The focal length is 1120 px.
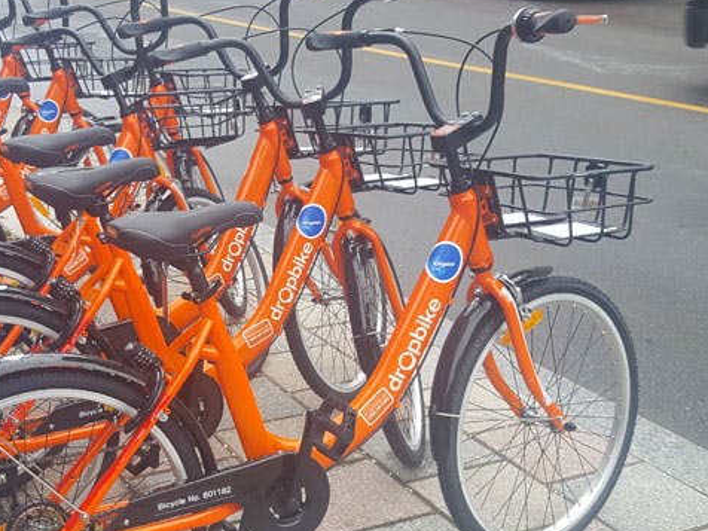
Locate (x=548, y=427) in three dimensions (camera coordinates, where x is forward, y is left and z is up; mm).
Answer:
(3172, -535, -452)

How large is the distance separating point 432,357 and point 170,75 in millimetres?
1499

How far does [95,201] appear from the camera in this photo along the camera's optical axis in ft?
8.32

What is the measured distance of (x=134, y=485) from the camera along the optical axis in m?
2.57

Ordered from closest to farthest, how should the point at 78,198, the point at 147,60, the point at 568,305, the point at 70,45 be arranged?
the point at 78,198 < the point at 568,305 < the point at 147,60 < the point at 70,45

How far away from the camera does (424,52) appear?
1218 cm

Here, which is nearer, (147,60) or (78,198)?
(78,198)

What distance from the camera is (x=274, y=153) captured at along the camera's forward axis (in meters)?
3.59

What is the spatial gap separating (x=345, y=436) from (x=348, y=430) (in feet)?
0.05

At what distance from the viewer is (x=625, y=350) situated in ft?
10.6

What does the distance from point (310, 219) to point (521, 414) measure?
81 cm

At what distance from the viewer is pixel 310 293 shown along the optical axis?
13.0ft

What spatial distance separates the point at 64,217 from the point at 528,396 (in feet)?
4.49

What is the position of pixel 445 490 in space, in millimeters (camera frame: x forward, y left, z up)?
(2920, -235, -583)

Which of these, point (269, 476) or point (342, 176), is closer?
point (269, 476)

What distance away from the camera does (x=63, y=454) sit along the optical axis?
258 cm

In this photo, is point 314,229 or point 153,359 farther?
point 314,229

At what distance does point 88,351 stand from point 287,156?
117 centimetres

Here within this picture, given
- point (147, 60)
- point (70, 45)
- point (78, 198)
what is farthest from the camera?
point (70, 45)

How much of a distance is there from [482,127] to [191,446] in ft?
3.63

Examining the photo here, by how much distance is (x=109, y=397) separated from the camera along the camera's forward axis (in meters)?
2.35

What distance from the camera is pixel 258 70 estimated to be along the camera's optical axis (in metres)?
3.42

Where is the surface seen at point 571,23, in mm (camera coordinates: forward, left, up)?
(2659, -490, 550)
